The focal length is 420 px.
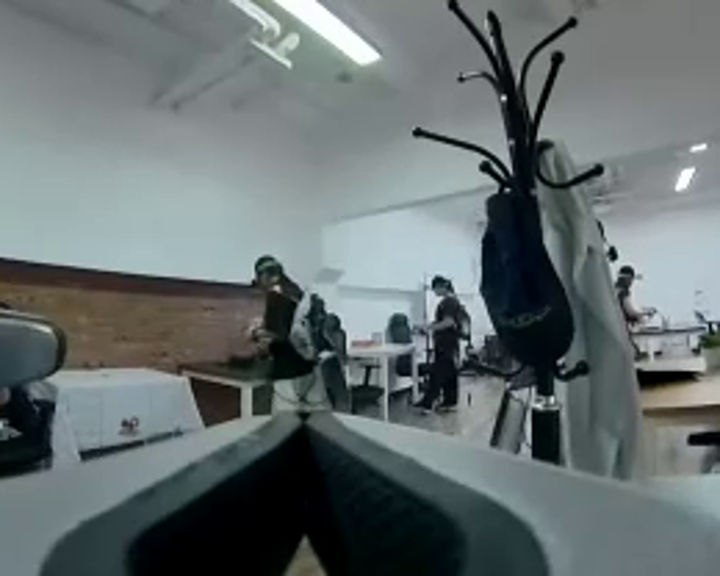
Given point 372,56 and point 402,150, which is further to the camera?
point 402,150

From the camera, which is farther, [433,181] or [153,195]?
[433,181]

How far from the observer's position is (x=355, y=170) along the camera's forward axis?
4.01m

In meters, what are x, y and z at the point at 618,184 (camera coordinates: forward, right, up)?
(5.599, 3.829, 1.387)

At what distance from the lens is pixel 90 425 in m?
1.94

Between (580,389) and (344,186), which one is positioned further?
(344,186)

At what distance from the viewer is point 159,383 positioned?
2338 mm

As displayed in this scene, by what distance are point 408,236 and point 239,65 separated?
11.988 ft

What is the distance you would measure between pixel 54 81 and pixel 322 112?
259.4 centimetres

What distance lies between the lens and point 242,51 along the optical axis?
88.29 inches

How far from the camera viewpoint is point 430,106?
11.949ft

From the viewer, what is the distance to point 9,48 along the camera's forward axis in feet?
6.13

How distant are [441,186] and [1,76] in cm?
354.6

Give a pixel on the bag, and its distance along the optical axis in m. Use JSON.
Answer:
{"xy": [522, 289], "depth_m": 0.661}

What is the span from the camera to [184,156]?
3.02m

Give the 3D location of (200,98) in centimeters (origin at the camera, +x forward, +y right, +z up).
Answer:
(313.1, -134.8, 160.3)

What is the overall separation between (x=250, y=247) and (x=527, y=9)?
3.09 m

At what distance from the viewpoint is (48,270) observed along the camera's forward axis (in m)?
2.25
